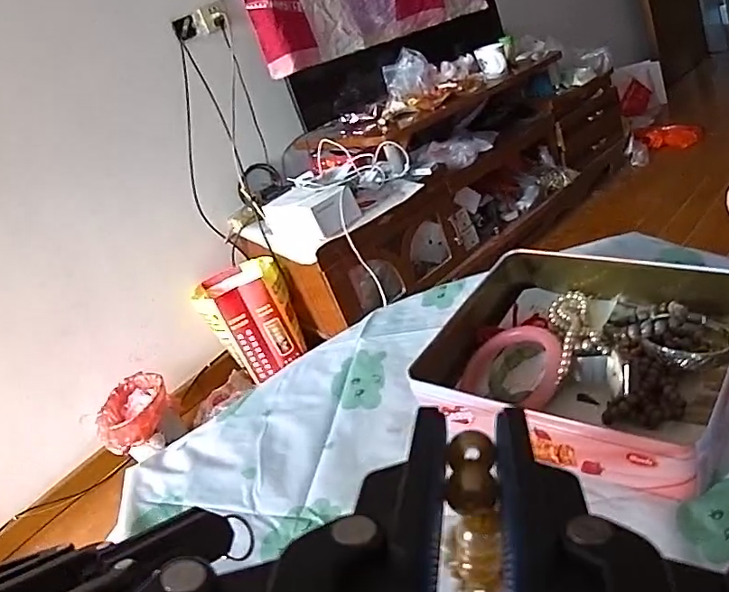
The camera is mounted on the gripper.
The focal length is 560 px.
Give me the depth of the spot at column 478, row 192. In cm, please. A rough figure will do. The depth is 165cm.
how far away is the spot at column 478, row 192 from the spot at column 29, row 177
In cm, please. A rough figure will do. Approximately 132cm.
Tell me which of the spot at column 258, row 422 and the spot at column 29, row 177 is more distant from the lens. It would be the spot at column 29, row 177.
For the spot at column 549, row 555 and the spot at column 330, row 455, whose distance to the camera is larger? That's the spot at column 330, row 455.
What depth would a depth sensor at the camera report for the spot at column 626, row 321, in cm? A rough figure will do. Looks like 37cm.
I want to know how far the spot at column 330, row 455 is from the spot at column 549, row 555. In cm, please. A rough figure will do. Roughly 33cm in a straight line.
For this image, determine the depth of the spot at column 708, row 133. In cm, please. A rough figure will do. The spot at column 708, row 133 sits about 205cm away.
Give me the direct distance from the spot at column 708, row 133 to the spot at column 626, row 321. In cm, please. A rough figure will do. Around 226cm, point to point.
